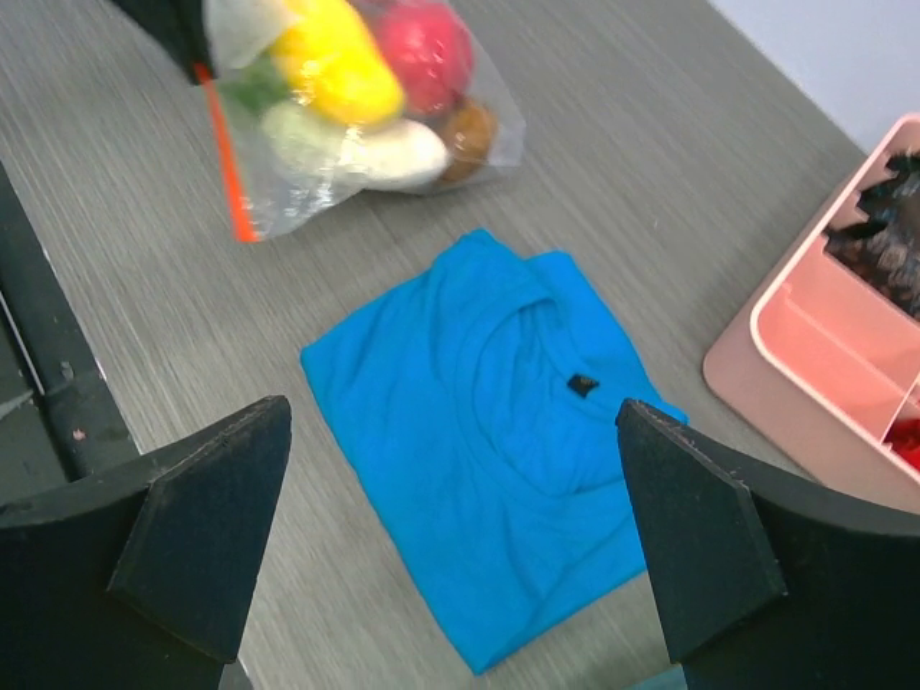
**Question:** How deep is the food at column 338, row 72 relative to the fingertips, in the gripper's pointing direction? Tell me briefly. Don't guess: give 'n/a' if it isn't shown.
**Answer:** About 256 mm.

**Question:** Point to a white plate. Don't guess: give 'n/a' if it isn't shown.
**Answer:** n/a

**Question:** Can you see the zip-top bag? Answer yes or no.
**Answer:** Yes

